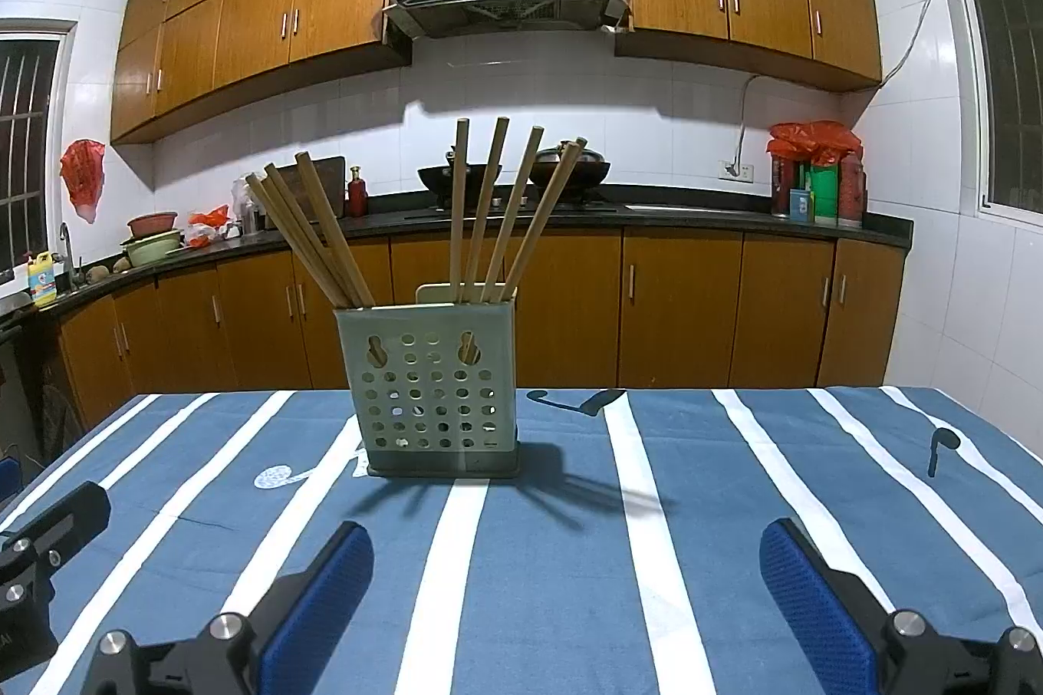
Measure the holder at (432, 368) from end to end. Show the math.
Real size ≈ 16.0 cm
Edges: (423, 285), (429, 476)
Apparent size = √((429 − 423)² + (476 − 285)²) = 191 px
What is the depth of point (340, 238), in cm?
28.1
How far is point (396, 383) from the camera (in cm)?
34.2
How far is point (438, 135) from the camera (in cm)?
178.9
